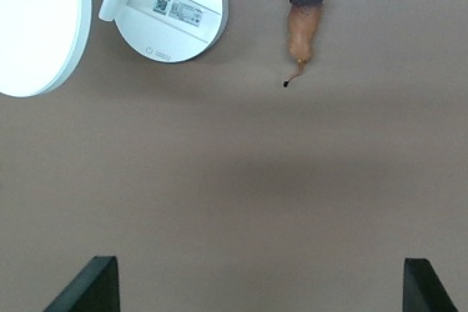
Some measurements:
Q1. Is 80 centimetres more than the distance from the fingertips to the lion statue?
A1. Yes

